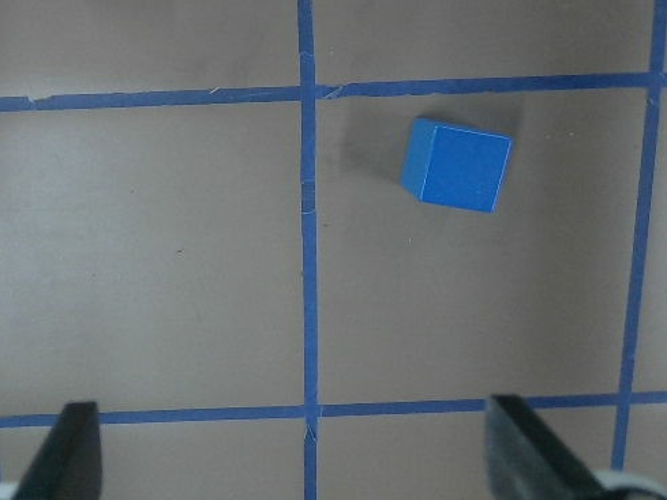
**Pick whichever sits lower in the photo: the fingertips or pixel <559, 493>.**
pixel <559, 493>

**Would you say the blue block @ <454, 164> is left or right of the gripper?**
right

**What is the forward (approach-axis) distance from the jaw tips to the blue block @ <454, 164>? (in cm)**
~23.5 centimetres

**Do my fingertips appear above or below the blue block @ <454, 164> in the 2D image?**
below

